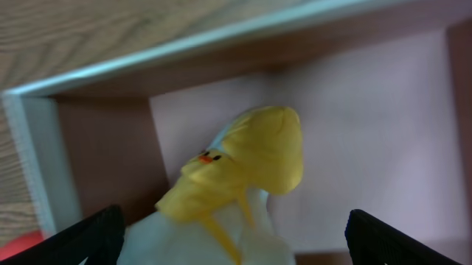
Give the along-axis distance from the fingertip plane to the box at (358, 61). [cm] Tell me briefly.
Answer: Still 7.9 cm.
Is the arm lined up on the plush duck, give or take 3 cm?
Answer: Yes.
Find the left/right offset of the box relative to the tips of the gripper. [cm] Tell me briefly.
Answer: Around 7.4 cm to the right.
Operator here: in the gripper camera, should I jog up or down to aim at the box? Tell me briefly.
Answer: The gripper should go up.
